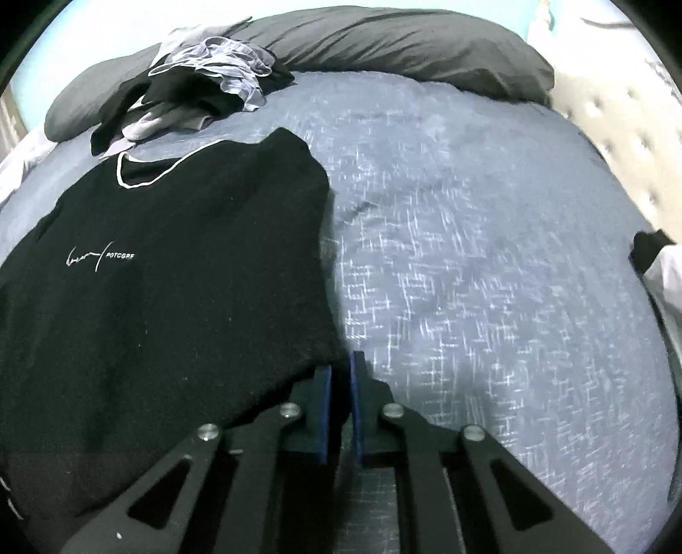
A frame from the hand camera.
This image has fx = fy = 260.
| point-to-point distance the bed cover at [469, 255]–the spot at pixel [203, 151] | 26.3 centimeters |
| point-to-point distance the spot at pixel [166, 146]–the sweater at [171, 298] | 29.3 centimeters |
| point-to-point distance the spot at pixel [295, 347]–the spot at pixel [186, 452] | 6.7 centimeters |
